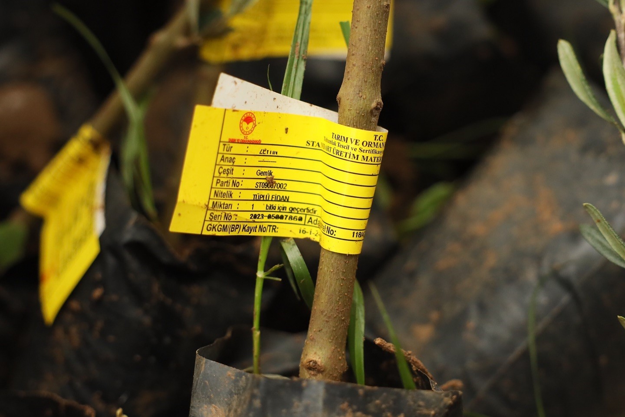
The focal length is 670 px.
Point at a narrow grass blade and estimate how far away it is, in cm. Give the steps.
Position in the image: (134, 129)
Opposite edges: (55, 3), (155, 217)
Size in the image = √((155 - 55)² + (217 - 3)²) = 236 px
Real size ≈ 12.4 cm
Distance = focal length × real size / size in the image = 670 × 12.4 / 236 = 35.2 cm
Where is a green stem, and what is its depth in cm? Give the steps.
Position in the image: (258, 300)
Opposite edges: (254, 372), (264, 236)
Size in the image = √((264 - 254)² + (372 - 236)²) = 136 px
Real size ≈ 5.2 cm
Distance = focal length × real size / size in the image = 670 × 5.2 / 136 = 25.6 cm
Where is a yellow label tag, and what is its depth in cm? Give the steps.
Position in the image: (278, 177)
Opposite edges: (183, 171), (374, 185)
Size in the image = √((374 - 183)² + (185 - 171)²) = 192 px
Real size ≈ 7.3 cm
Distance = focal length × real size / size in the image = 670 × 7.3 / 192 = 25.5 cm
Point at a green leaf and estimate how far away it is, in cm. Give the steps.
Position in the image: (395, 341)
Opposite edges: (371, 282), (411, 388)
Size in the image = √((411 - 371)² + (388 - 282)²) = 113 px
Real size ≈ 4.2 cm
Distance = focal length × real size / size in the image = 670 × 4.2 / 113 = 24.9 cm
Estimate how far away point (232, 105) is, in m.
0.260
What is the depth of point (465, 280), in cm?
38.9
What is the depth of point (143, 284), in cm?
31.9
